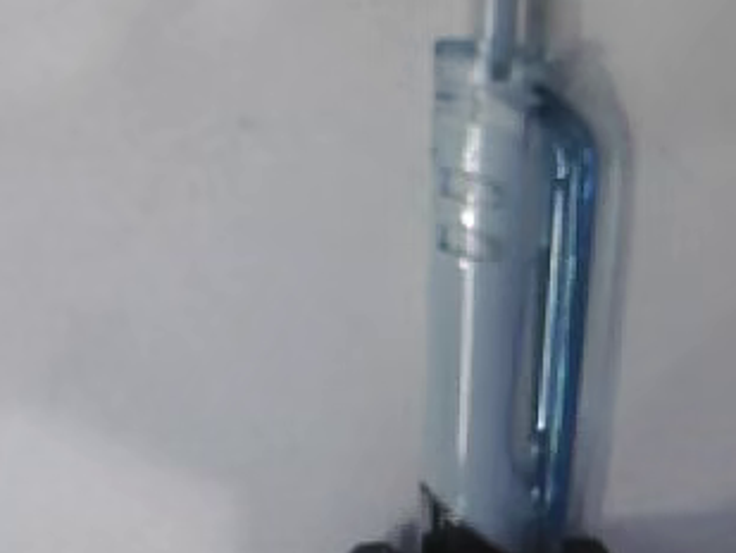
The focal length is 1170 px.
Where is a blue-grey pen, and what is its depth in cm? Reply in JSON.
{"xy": [513, 151], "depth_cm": 10.4}
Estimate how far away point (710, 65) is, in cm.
11.0
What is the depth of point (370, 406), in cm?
12.0
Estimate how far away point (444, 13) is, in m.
0.11
